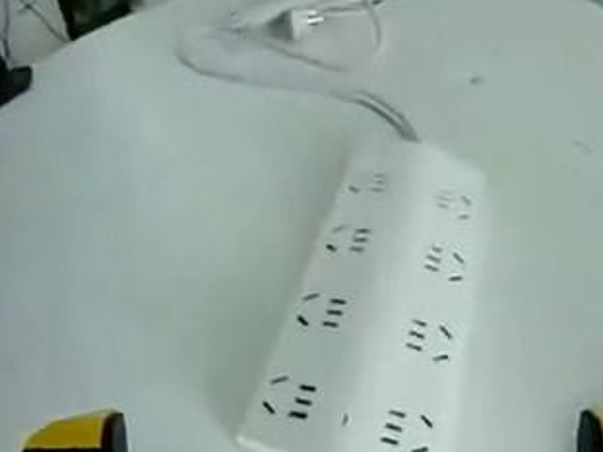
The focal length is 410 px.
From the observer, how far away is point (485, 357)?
200 mm

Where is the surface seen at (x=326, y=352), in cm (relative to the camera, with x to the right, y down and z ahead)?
(1.1, 5.8, 18.3)

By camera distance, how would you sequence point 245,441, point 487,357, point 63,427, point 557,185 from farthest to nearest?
point 557,185
point 487,357
point 245,441
point 63,427

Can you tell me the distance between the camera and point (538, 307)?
215 mm

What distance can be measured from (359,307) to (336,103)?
0.704 ft

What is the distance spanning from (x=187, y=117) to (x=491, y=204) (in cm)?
26.5

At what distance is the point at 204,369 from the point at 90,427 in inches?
4.84

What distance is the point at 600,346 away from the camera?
0.635 feet

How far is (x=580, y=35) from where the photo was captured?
46.9 cm

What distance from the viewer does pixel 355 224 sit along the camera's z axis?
0.23 m

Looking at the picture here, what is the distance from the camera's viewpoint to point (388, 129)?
32.3 cm

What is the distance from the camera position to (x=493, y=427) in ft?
0.58

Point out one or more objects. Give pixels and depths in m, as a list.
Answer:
- power strip [369,313]: 0.189 m

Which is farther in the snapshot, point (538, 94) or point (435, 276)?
point (538, 94)

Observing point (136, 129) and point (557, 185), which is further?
point (136, 129)

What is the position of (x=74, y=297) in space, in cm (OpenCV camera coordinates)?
(-15.3, 4.6, 24.2)

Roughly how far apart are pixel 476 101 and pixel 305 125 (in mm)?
162

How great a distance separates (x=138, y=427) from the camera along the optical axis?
18.9cm
